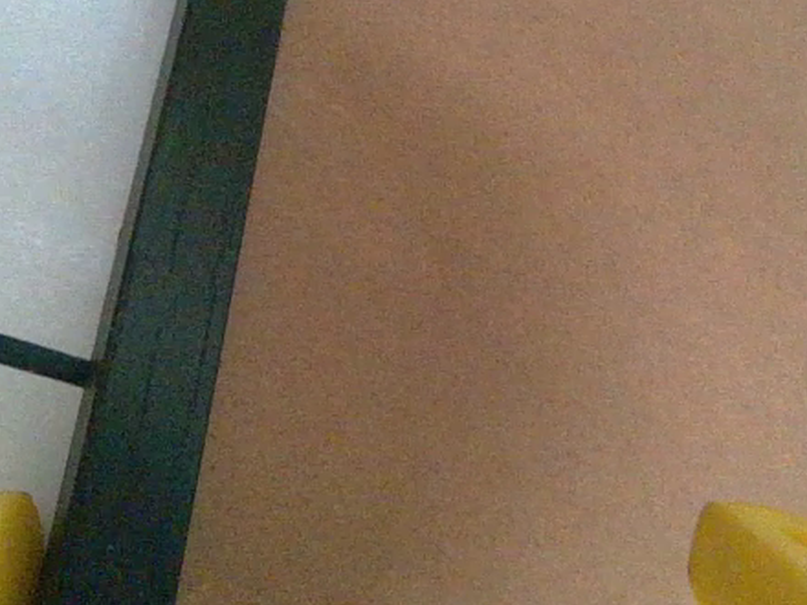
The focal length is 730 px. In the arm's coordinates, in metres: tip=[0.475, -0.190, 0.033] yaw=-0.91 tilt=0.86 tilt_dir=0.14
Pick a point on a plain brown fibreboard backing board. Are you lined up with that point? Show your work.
Plain brown fibreboard backing board: pixel (593, 259)
Spot straight below the gripper: (301, 524)
Error right in the image ≈ 0.066 m
Error up in the image ≈ 0.050 m
Image right, in the arm's axes = (cos(yaw), sin(yaw)) = (cos(-0.91), sin(-0.91)) = (0.614, -0.790)
Image up, in the arm's axes = (-sin(yaw), cos(yaw)) = (0.790, 0.614)
Move = error right × image right + error up × image up = 0.066 × (0.614, -0.790) + 0.050 × (0.790, 0.614) = (0.080, -0.021) m
New position = tip + move = (0.475, -0.190) + (0.080, -0.021) = (0.555, -0.211) m
Length of the move = √(0.080² + (-0.021)²) = 0.083 m
Lined up (within 0.02 m)? 0.083 ≥ 0.02, so no
